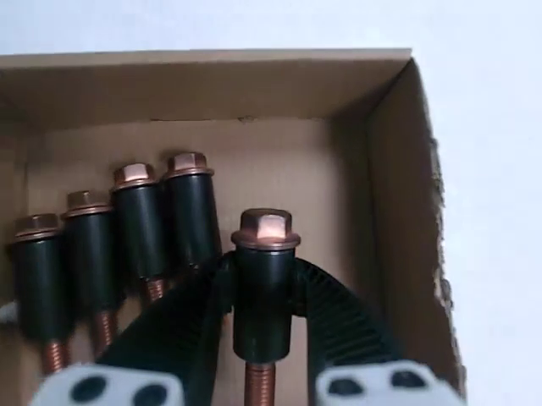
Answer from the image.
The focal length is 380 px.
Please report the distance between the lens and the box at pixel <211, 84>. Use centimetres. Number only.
13.6
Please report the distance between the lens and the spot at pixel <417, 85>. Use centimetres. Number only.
13.3
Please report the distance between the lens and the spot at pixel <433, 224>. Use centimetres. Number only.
12.7
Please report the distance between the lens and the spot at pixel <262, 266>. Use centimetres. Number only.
12.1
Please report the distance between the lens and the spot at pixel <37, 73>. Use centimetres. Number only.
12.0
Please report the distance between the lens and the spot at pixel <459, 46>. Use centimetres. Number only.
18.6
